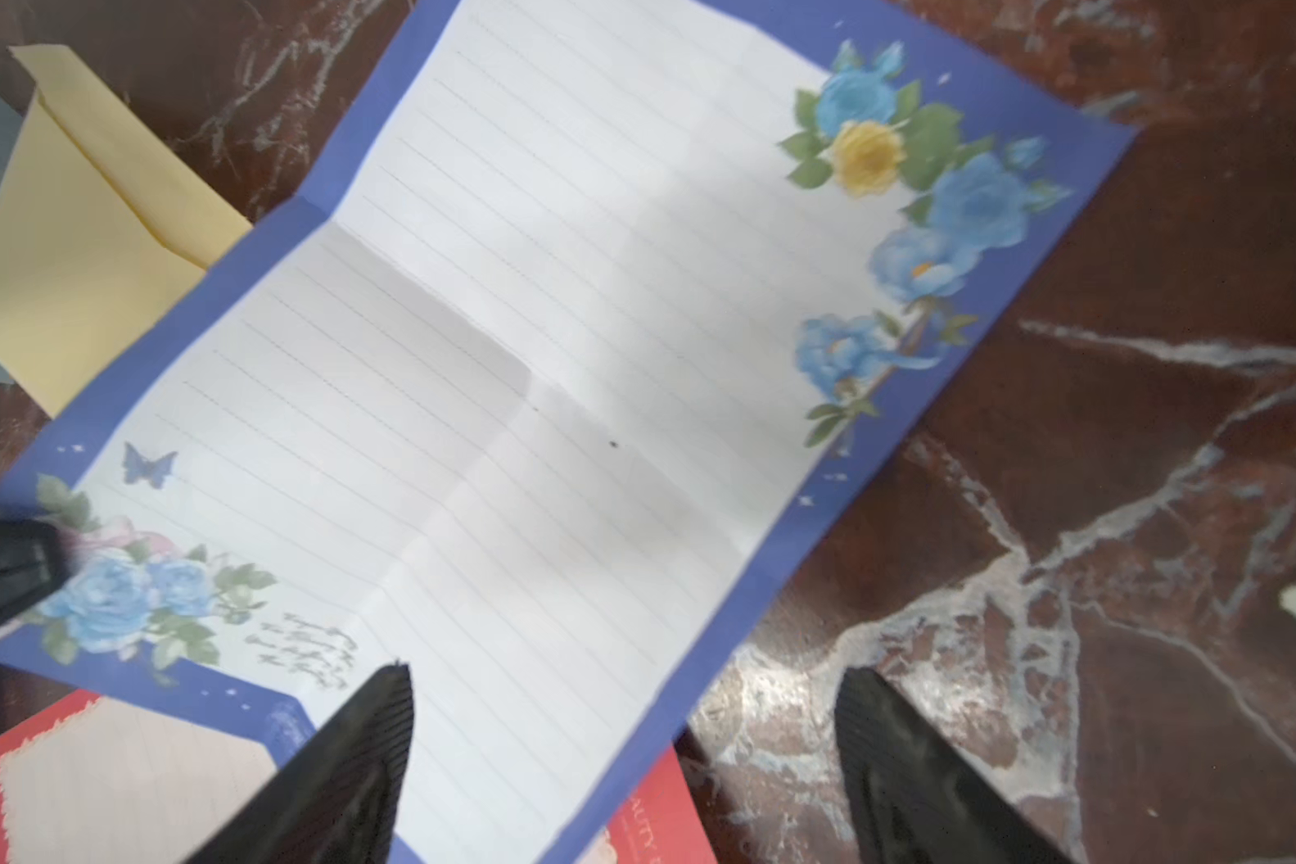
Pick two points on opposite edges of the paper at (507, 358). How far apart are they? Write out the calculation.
Actual span ≈ 18.6 cm
Edge pixels: (297, 196), (788, 575)
Apparent span = √((788 − 297)² + (575 − 196)²) = 620 px
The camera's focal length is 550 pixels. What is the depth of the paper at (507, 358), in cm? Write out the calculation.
Distance from the camera = focal length × actual span ÷ apparent span = 550 × 18.6 ÷ 620 = 16.5 cm
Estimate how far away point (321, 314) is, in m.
0.153
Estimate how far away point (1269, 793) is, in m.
0.115
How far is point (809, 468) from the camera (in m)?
0.144
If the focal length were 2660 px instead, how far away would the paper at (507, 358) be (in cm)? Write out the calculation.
Distance from the camera = focal length × actual span ÷ apparent span = 2660 × 18.6 ÷ 620 = 79.8 cm
